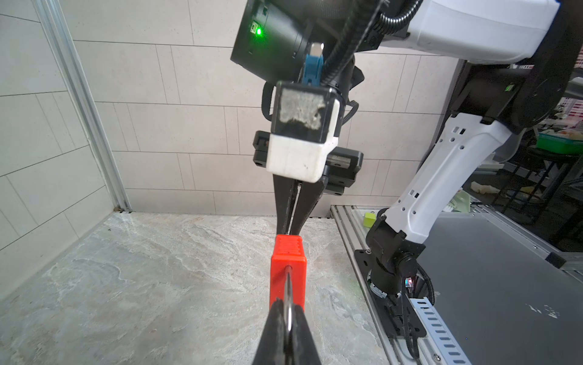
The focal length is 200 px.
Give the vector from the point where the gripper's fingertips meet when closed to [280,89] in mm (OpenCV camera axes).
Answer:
(0, -100, 9)

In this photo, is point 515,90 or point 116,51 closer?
point 515,90

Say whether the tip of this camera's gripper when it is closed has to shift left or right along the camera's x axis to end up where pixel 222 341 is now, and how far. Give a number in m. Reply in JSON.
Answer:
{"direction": "left", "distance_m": 0.101}

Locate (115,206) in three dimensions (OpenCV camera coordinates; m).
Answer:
(-0.558, 0.039, 0.689)

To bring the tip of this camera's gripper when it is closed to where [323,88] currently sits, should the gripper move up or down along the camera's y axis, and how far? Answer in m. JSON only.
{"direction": "up", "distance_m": 0.099}

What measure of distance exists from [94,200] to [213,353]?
1.884 feet

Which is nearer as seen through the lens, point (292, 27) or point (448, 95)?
point (292, 27)

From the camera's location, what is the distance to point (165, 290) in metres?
0.432

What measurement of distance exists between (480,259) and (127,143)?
1.040 metres

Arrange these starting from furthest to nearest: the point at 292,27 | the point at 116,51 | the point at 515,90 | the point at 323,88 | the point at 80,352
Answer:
the point at 116,51 > the point at 80,352 > the point at 515,90 > the point at 292,27 > the point at 323,88

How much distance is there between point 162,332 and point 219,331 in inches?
3.97

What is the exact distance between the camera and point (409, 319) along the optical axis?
1.244ft

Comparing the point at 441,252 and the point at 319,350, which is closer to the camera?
the point at 319,350

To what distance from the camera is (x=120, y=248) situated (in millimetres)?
527

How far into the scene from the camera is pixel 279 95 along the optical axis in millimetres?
104

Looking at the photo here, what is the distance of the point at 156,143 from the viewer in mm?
627

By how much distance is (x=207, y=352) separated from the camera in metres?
0.337

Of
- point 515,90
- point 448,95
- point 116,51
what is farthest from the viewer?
point 448,95

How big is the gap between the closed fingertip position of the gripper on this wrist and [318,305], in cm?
36.5

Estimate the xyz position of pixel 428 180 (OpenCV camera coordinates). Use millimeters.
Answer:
(238, -20, 327)

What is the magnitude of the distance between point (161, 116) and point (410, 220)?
667 millimetres

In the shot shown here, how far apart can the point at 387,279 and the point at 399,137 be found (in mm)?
421

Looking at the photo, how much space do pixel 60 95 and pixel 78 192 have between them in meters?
0.233

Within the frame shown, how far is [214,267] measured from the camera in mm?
485

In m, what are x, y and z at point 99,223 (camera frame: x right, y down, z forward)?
(-0.544, 0.081, 0.610)

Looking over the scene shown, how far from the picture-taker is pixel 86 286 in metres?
0.433

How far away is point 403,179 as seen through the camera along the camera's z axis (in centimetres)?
69.1
